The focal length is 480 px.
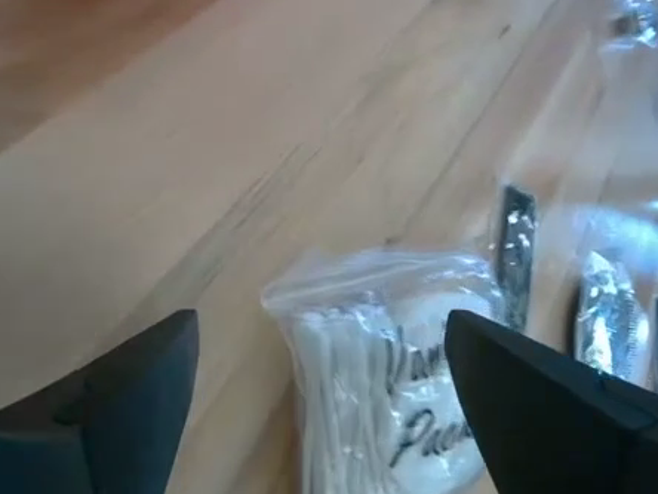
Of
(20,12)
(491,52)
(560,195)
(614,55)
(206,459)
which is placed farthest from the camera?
(614,55)

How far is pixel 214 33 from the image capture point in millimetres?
124

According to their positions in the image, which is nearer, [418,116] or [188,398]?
[188,398]

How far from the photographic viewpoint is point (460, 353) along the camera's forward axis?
0.336 ft

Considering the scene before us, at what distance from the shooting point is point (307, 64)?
14.6 centimetres

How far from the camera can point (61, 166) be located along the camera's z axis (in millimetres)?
97

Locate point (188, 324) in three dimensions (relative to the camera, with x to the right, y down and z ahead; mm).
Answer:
(-28, 15, 94)

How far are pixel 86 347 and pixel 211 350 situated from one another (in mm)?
32

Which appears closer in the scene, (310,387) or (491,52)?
(310,387)

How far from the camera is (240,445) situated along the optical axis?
0.130 m

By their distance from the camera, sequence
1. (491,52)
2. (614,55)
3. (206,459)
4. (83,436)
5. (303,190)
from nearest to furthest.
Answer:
(83,436), (206,459), (303,190), (491,52), (614,55)

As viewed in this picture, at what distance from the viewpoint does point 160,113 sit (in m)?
0.113

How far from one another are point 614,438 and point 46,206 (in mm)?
105

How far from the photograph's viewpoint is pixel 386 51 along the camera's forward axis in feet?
0.567

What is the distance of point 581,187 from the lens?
30.0 cm

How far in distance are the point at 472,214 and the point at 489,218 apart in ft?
0.049

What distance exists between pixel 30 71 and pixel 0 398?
0.066 meters

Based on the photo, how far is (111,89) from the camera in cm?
10.5

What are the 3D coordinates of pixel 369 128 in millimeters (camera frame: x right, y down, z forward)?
(14, -41, 167)

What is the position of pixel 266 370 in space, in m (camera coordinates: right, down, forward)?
(-0.018, 0.035, 0.136)

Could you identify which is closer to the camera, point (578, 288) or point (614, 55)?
point (578, 288)

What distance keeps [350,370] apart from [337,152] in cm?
6.8

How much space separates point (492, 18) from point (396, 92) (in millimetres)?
86
